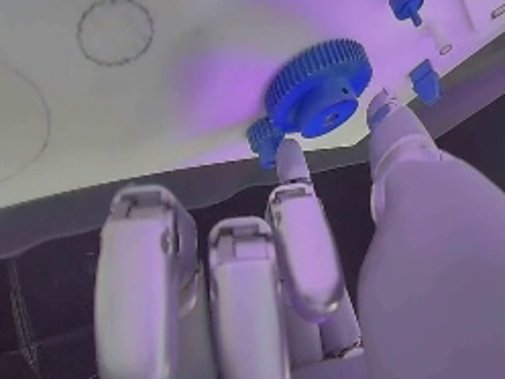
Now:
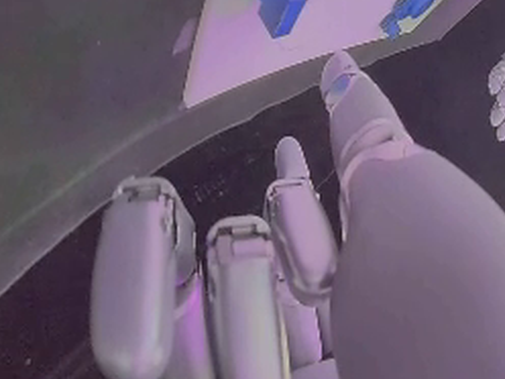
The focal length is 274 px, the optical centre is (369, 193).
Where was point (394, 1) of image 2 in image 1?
[266, 94]
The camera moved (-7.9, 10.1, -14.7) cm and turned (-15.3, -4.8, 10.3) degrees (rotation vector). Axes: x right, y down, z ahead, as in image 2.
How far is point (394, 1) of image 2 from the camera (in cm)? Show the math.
In image 1: (266, 94)
Lens distortion: too large to triangulate
Depth by eye ≈ 26.9 cm
